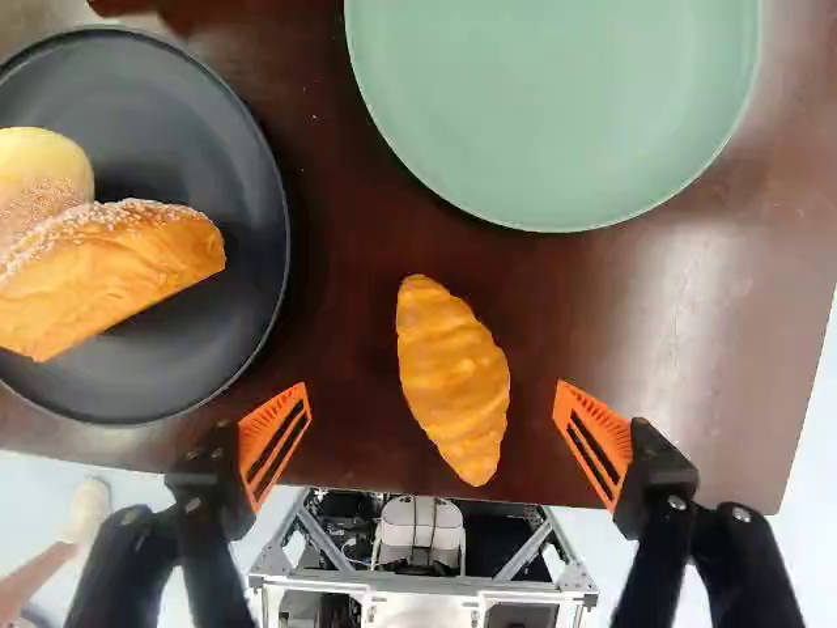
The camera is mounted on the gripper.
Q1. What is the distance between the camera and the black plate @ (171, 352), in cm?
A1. 21.8 cm.

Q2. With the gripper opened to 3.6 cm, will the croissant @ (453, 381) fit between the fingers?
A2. No.

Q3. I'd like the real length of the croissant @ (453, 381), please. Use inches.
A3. 4.9 in.

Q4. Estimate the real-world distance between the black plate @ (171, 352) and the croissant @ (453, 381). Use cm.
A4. 20.0 cm.

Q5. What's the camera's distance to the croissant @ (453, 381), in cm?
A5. 18.0 cm.

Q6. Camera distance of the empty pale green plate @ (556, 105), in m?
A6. 0.200 m.

